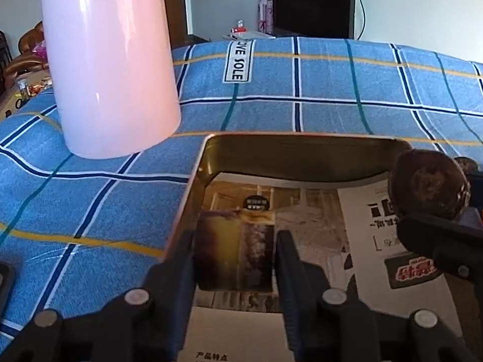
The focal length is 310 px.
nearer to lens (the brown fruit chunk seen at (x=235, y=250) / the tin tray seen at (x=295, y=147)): brown fruit chunk
